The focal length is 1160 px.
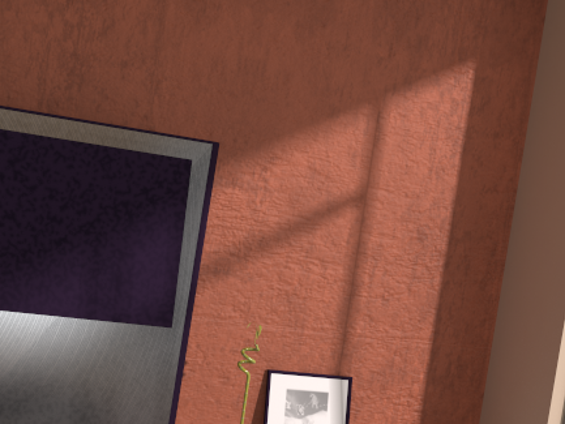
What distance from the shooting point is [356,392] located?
5.84 metres

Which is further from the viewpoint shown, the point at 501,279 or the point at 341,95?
the point at 501,279

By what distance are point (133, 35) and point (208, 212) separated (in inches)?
35.1

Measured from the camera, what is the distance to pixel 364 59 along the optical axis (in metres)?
5.75

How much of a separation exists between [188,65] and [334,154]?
0.85m

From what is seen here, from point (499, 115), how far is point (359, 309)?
4.12 ft

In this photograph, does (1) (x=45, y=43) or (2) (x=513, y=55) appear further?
(2) (x=513, y=55)

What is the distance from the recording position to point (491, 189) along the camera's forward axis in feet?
19.9

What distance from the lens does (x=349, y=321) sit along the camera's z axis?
5800 millimetres

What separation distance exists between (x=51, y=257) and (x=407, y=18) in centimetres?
221

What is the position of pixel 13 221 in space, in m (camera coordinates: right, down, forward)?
(-1.10, 0.04, 4.72)

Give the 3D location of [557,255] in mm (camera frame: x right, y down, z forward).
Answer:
(1358, 214, 5724)

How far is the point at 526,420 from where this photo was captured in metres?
5.76

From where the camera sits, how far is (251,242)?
5.57m

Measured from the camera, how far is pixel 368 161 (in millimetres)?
5788

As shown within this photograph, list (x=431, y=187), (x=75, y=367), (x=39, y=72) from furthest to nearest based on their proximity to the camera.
(x=431, y=187), (x=39, y=72), (x=75, y=367)

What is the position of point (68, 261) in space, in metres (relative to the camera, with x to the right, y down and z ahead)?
(-0.89, 0.21, 4.80)

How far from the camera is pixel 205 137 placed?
17.9ft

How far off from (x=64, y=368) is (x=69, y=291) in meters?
0.32

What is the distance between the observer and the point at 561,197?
18.9ft

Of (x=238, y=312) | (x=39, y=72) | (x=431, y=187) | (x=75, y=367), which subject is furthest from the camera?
(x=431, y=187)

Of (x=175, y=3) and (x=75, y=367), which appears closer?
(x=75, y=367)

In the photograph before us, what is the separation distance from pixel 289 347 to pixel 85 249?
51.5 inches
